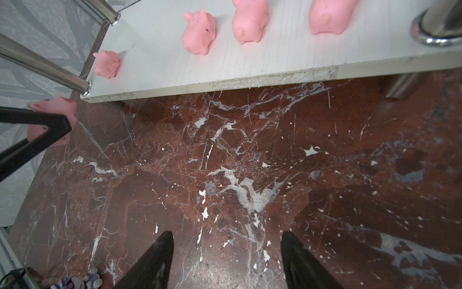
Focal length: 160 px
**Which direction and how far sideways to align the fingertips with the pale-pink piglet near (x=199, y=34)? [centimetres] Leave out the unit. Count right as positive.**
-2.4

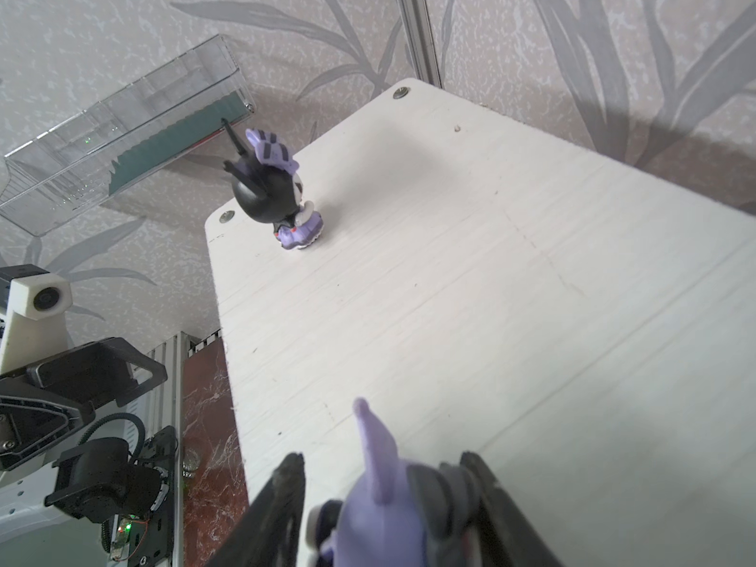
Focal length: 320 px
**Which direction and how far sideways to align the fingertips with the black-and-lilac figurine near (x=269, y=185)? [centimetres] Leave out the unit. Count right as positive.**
-4.9

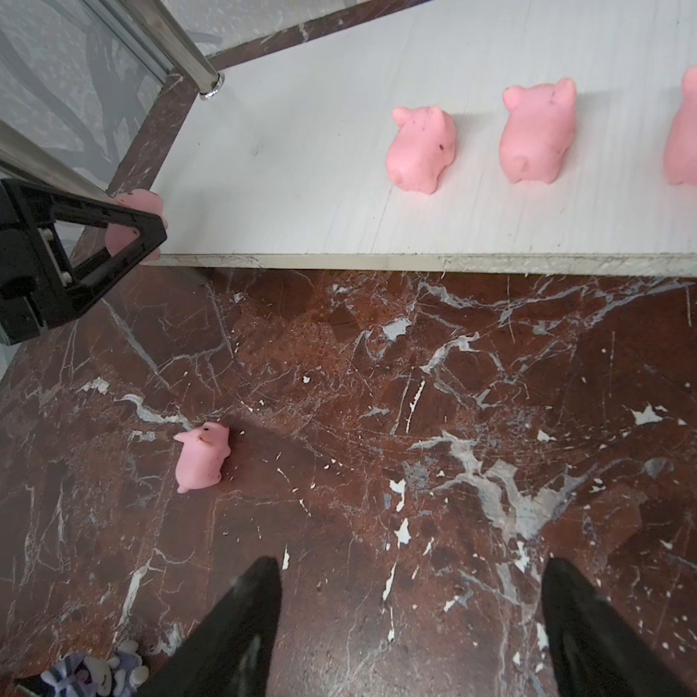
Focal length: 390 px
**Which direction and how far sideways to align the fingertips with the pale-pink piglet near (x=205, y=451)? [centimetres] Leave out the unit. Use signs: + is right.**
-14.0

